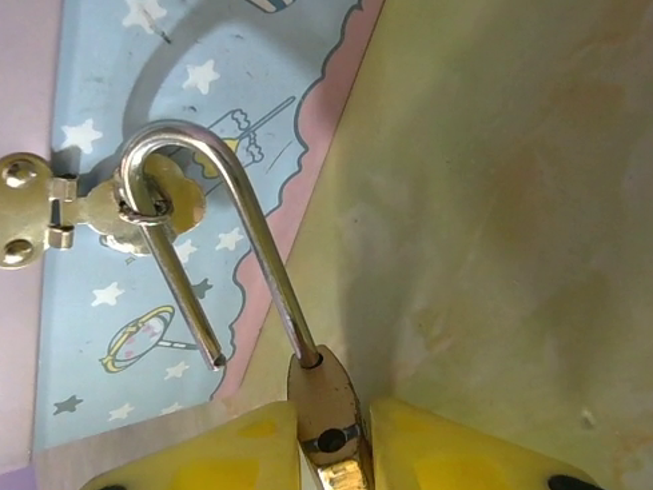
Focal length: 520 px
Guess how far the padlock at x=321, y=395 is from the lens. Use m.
About 0.099 m from the camera.
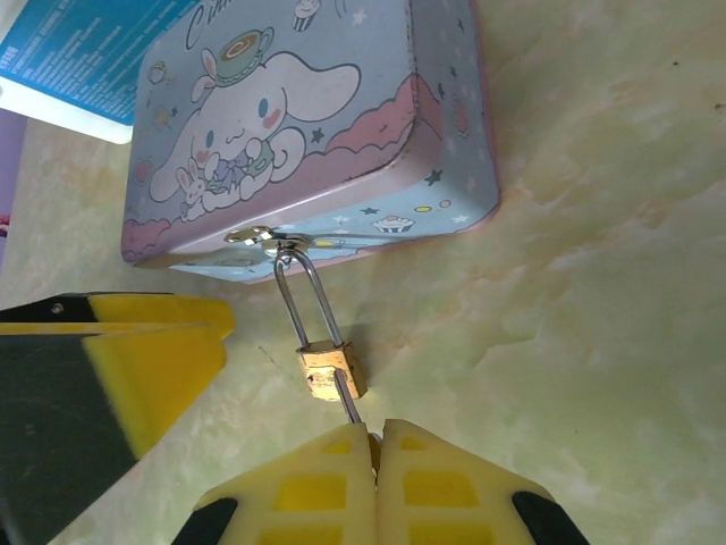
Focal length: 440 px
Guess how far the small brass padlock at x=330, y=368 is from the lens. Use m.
About 0.200 m from the camera.
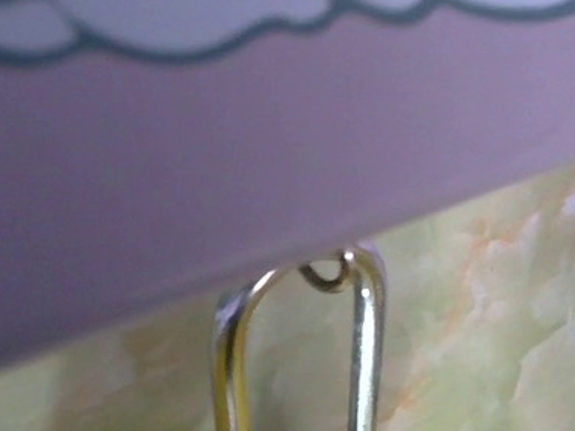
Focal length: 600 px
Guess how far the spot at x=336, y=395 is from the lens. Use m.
About 0.113 m from the camera.
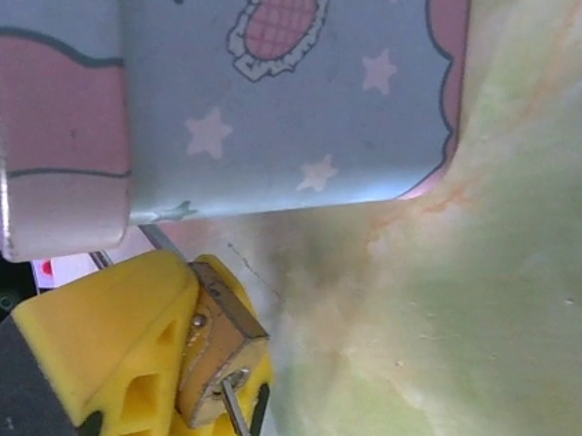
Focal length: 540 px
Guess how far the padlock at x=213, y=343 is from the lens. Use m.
About 0.114 m from the camera.
